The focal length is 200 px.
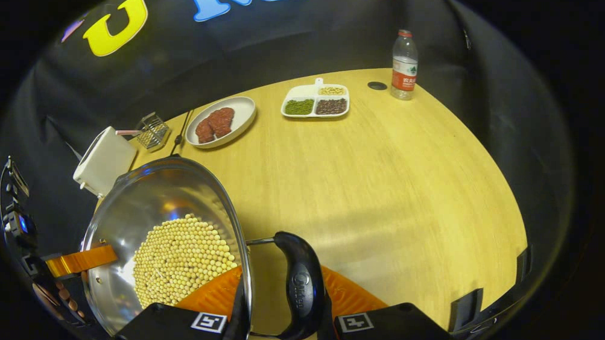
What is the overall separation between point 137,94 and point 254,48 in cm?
45.9

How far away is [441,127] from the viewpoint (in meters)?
0.338

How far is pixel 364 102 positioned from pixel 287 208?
0.335 meters

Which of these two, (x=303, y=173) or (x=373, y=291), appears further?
(x=303, y=173)

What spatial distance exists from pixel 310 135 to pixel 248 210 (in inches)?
8.03

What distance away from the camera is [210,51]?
0.440m

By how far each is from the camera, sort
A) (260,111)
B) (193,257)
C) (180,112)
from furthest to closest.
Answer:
(180,112) > (260,111) > (193,257)

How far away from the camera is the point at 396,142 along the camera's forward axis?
33.0 centimetres

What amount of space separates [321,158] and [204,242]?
0.793 ft

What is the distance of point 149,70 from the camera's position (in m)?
0.411

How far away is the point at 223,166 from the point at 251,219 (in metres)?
0.157

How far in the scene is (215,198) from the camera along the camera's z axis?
14.5cm

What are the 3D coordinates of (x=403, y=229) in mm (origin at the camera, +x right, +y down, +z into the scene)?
(140, 88, 229)

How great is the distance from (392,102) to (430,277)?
0.417 metres

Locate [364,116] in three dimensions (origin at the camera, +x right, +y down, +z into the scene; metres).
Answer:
(0.135, -0.134, 0.394)

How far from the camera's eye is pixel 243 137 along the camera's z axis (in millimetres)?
422

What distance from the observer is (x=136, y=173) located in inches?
6.30

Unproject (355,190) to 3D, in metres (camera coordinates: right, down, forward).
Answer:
(0.081, 0.033, 0.284)

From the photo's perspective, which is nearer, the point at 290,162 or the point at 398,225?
the point at 398,225

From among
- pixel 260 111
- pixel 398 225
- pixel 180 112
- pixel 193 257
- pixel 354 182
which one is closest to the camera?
pixel 193 257

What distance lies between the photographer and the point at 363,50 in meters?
0.508

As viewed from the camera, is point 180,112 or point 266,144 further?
point 180,112

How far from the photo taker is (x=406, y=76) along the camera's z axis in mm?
358
